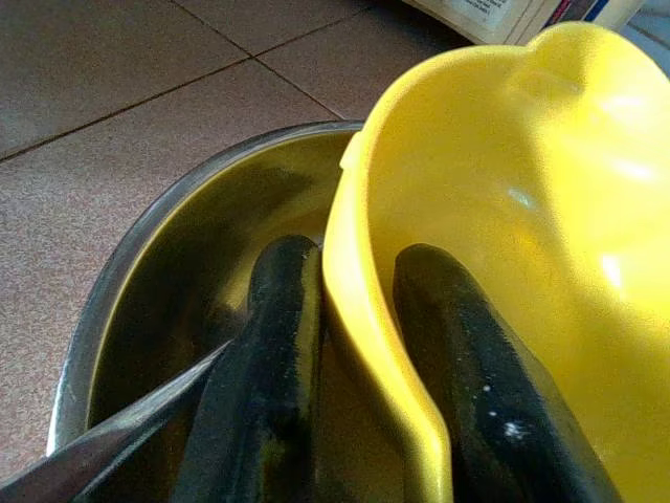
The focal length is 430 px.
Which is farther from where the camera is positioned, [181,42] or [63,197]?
[181,42]

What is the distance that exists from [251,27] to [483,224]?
159mm

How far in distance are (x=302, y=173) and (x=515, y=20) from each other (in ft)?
0.53

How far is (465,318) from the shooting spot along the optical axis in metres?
0.07

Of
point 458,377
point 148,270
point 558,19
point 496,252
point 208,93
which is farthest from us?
point 558,19

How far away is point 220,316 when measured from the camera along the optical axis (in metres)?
0.12

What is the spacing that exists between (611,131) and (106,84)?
0.18m

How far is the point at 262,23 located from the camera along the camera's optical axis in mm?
218

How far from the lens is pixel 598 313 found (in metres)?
0.13

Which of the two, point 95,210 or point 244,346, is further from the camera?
point 95,210

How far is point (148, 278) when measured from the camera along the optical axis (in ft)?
0.37

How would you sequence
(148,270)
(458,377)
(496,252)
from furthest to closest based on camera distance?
1. (496,252)
2. (148,270)
3. (458,377)

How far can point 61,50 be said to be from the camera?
0.17 m

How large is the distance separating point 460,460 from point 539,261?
10.1cm

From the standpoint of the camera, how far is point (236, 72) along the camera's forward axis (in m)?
0.19

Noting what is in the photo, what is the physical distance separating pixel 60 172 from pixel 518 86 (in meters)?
0.14

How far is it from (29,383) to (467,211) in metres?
0.12

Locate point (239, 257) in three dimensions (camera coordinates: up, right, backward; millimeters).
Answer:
(-1, -30, -130)

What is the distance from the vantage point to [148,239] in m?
0.12

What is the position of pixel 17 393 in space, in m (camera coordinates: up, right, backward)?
(-0.031, -0.072, -0.095)

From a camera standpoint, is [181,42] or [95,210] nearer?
[95,210]

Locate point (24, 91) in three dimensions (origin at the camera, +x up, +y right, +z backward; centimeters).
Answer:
(5.7, -11.1, -14.9)

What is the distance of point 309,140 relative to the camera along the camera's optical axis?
0.14 meters
